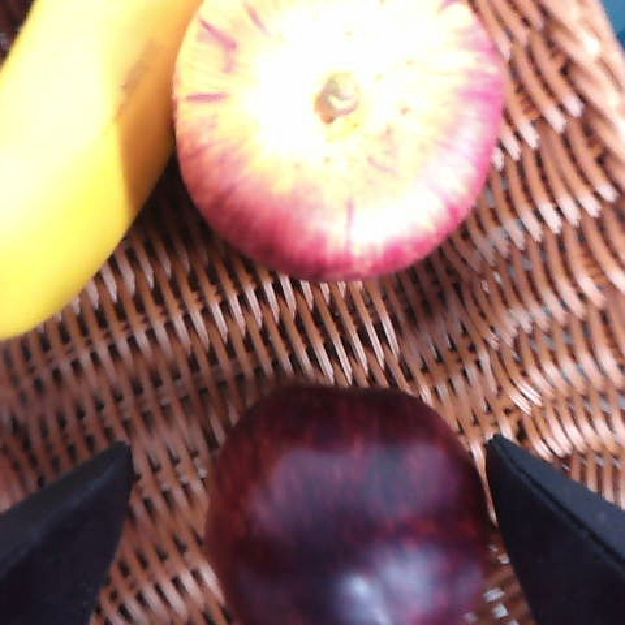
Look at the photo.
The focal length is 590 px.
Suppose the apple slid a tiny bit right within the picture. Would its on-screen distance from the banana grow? yes
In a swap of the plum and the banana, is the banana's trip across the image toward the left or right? right
